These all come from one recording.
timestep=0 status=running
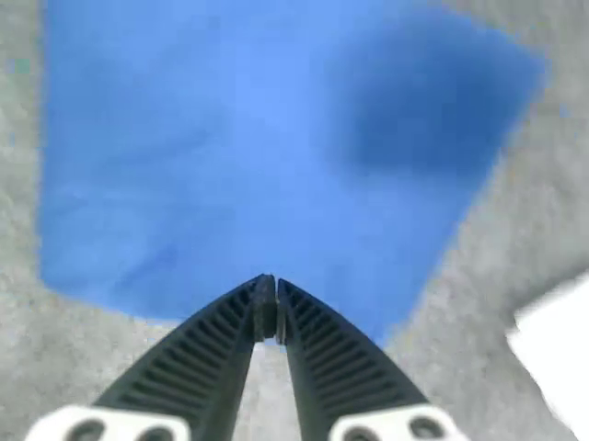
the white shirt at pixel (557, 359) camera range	20.0 centimeters
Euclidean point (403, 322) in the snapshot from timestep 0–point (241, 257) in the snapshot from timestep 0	9.1 centimeters
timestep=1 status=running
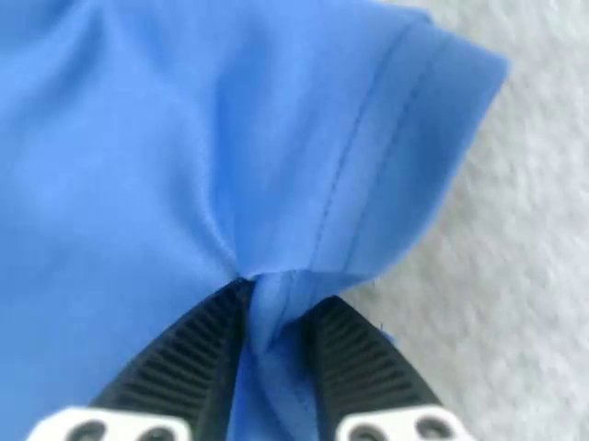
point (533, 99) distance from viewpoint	17.0 centimeters
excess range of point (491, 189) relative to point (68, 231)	4.8 centimeters
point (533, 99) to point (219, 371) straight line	16.0 centimeters
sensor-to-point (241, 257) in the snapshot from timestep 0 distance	20.6 centimeters
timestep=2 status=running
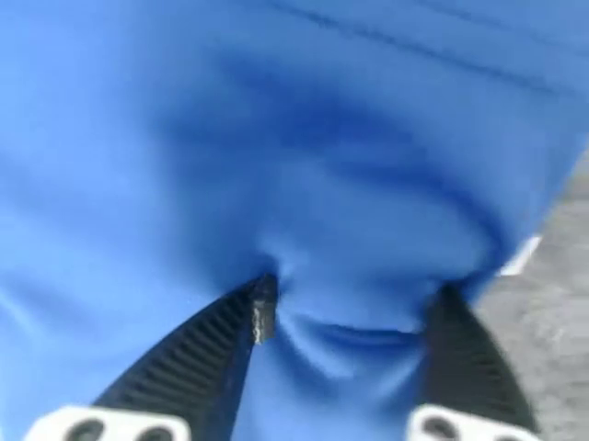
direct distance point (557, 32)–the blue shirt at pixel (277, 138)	6.6 centimeters
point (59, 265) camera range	12.7 centimeters
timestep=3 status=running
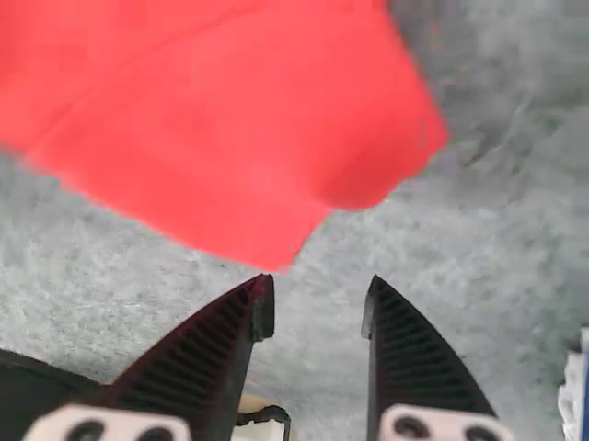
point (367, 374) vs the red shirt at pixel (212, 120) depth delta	9.1 centimeters
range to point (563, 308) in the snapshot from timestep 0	19.6 centimeters
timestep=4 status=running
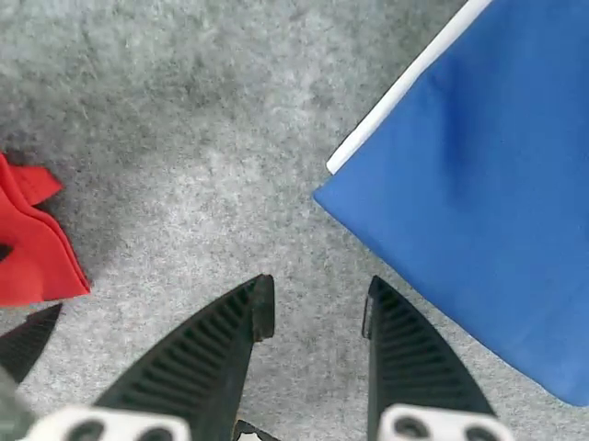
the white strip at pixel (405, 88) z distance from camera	17.0 centimeters
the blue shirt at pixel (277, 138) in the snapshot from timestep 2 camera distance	10.8 centimeters
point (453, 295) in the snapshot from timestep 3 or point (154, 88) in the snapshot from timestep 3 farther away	point (453, 295) in the snapshot from timestep 3
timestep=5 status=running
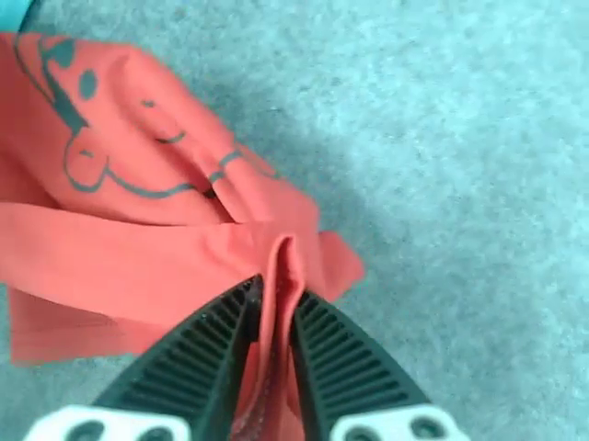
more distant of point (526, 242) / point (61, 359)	point (526, 242)
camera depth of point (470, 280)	24.3 centimeters
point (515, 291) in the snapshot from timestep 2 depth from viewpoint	10.9 centimeters
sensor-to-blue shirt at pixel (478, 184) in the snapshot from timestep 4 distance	16.2 centimeters
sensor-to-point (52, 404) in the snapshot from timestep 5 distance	21.1 centimeters
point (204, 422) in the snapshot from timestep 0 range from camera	7.6 centimeters
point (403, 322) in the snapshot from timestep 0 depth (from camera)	21.8 centimeters
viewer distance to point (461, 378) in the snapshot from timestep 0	23.0 centimeters
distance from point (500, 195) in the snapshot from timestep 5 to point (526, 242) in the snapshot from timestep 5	3.2 centimeters
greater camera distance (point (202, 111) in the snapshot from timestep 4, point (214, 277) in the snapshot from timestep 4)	point (214, 277) in the snapshot from timestep 4
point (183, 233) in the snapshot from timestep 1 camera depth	12.7 centimeters
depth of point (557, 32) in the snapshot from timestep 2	8.7 centimeters
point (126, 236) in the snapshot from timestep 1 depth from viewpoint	12.5 centimeters
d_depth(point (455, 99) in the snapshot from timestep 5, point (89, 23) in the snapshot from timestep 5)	3.2 centimeters
